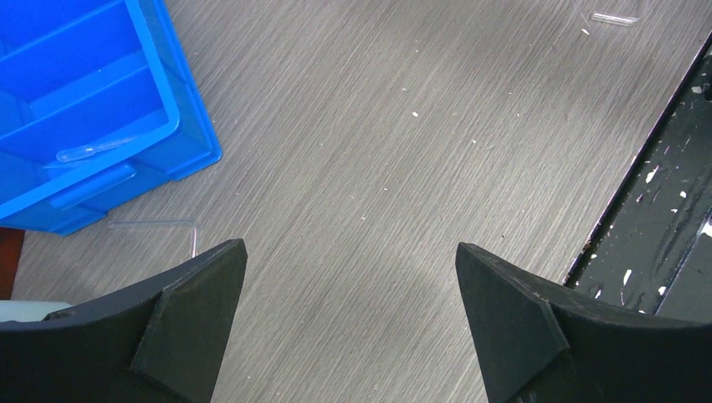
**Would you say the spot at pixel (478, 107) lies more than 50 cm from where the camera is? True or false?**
False

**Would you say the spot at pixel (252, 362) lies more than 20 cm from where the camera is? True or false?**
True

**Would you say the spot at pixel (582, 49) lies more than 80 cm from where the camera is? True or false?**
False

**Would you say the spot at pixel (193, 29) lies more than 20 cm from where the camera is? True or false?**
True

